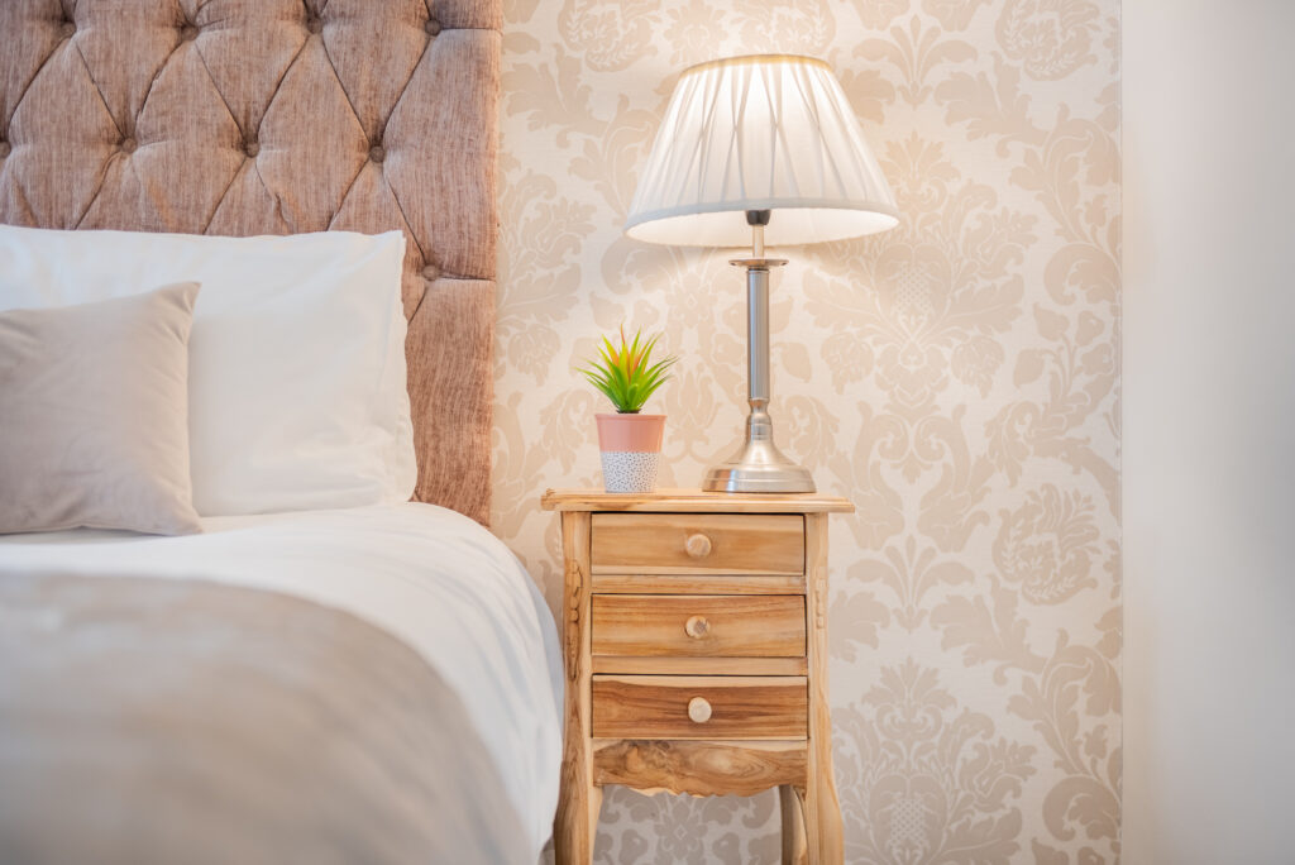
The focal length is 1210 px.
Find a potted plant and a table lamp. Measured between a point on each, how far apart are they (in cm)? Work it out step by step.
Potted plant: at (629, 420), depth ≈ 150.8 cm
Table lamp: at (758, 199), depth ≈ 140.2 cm
Offset across the image ≈ 29.7 cm
Depth offset = 150.8 - 140.2 = 10.6 cm
Distance = √(offset across the image² + depth offset²) = √(29.7² + 10.6²) = 31.5 cm
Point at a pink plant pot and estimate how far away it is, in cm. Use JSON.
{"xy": [630, 450], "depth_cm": 150.7}
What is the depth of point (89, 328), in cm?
124.9
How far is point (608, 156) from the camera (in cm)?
173.7
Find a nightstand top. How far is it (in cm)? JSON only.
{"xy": [696, 502], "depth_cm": 141.2}
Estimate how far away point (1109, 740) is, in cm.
169.2
